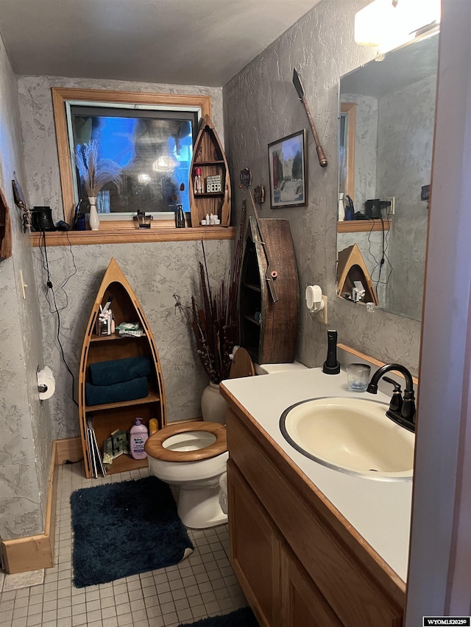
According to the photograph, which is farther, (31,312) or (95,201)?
(95,201)

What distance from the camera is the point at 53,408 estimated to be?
9.15 feet

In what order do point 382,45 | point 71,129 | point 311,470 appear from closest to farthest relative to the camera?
point 311,470
point 382,45
point 71,129

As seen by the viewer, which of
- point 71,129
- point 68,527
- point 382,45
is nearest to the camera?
point 382,45

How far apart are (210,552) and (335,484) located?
1267mm

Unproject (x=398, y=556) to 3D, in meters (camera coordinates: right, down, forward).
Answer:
(0.28, 0.41, 0.78)

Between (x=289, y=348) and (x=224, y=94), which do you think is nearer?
(x=289, y=348)

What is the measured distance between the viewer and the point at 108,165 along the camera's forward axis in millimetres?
2766

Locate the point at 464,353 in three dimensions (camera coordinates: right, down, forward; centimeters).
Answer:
(21, 4, 43)

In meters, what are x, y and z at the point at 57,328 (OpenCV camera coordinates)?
(-1.04, 0.09, 2.72)

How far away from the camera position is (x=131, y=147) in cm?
280

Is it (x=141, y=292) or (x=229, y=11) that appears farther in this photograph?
(x=141, y=292)

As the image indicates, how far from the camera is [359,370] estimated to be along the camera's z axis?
1550 millimetres

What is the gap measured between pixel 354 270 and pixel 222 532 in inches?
53.7

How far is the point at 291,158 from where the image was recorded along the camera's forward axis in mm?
2070

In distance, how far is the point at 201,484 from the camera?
6.94 feet

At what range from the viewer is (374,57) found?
4.85 ft

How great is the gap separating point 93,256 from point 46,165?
56 centimetres

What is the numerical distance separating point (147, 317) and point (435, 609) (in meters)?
2.52

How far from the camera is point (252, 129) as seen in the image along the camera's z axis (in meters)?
2.49

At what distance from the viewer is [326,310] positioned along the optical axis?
1.91 metres

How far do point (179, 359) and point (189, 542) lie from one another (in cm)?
118

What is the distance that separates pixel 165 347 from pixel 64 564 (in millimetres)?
1327
